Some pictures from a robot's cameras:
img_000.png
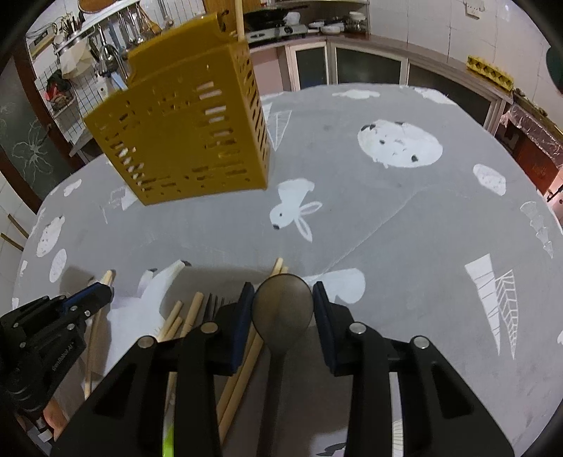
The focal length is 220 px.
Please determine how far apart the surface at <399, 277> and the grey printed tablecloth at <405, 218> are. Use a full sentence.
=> The vector from the surface at <399, 277> to the grey printed tablecloth at <405, 218> has a length of 5.2 centimetres.
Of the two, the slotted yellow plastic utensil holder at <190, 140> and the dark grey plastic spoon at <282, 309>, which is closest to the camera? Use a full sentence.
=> Comparing the slotted yellow plastic utensil holder at <190, 140> with the dark grey plastic spoon at <282, 309>, the nearer to the camera is the dark grey plastic spoon.
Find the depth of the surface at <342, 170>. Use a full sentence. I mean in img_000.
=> By my estimate, the surface at <342, 170> is 19.3 centimetres from the camera.
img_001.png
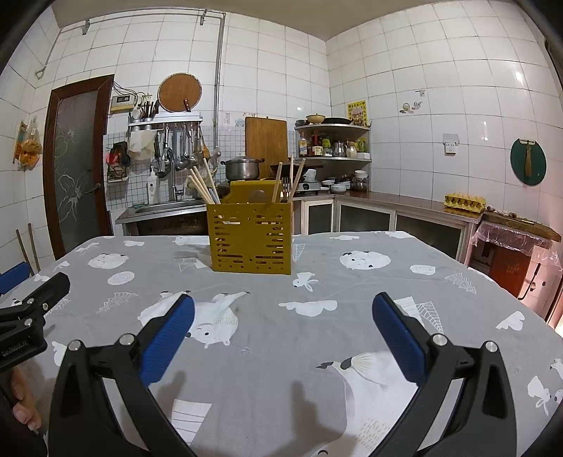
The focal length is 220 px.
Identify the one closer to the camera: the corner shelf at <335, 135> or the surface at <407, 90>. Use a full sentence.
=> The nearer to the camera, of the corner shelf at <335, 135> and the surface at <407, 90>, is the surface at <407, 90>.
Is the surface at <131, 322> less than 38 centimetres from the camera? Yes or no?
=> Yes
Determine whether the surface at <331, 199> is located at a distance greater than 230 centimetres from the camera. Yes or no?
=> No
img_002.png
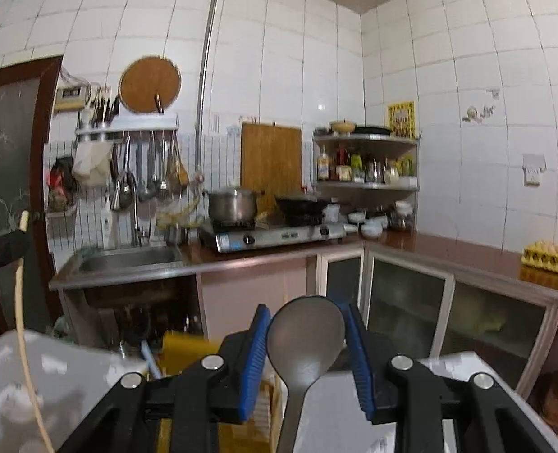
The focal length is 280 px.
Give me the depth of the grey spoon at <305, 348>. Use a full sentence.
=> The distance from the camera to the grey spoon at <305, 348> comes out to 10.6 centimetres.
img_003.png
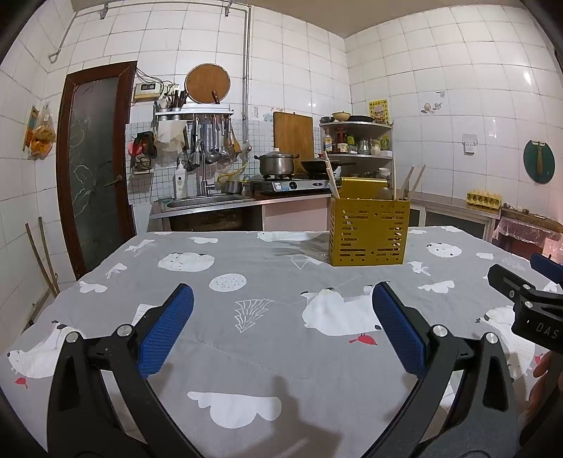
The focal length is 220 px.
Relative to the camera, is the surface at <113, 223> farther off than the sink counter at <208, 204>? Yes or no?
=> Yes
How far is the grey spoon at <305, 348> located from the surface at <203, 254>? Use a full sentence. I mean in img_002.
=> The distance of the grey spoon at <305, 348> from the surface at <203, 254> is about 114.7 centimetres.
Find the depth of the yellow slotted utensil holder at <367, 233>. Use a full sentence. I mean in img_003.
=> In camera coordinates, the yellow slotted utensil holder at <367, 233> has a depth of 38.2 centimetres.
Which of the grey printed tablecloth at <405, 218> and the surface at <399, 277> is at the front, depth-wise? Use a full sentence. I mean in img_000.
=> Looking at the grey printed tablecloth at <405, 218> and the surface at <399, 277>, the camera sits closer to the surface at <399, 277>.
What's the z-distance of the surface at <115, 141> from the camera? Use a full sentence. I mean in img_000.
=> Seen from the camera, the surface at <115, 141> lies at a depth of 14.0 centimetres.
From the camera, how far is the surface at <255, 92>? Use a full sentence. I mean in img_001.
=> The surface at <255, 92> has a depth from the camera of 170.1 centimetres.
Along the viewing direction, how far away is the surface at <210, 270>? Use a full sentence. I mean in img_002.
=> In camera coordinates, the surface at <210, 270> has a depth of 109.0 centimetres.
